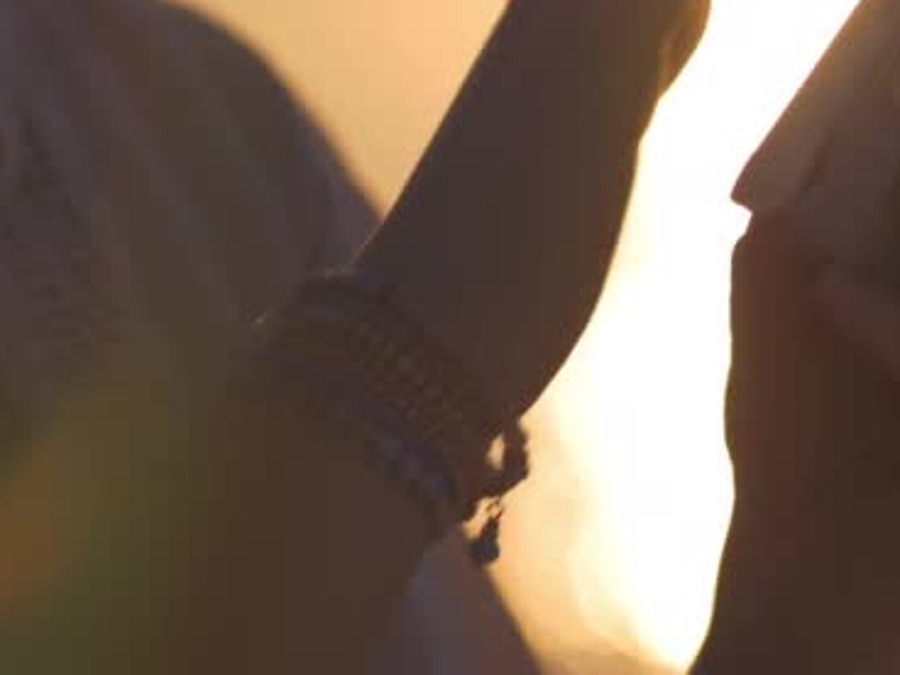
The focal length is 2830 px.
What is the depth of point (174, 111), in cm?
86.5
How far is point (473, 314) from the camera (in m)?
0.61
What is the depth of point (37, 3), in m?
0.87
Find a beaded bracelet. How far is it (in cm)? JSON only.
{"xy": [402, 394], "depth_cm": 60.8}
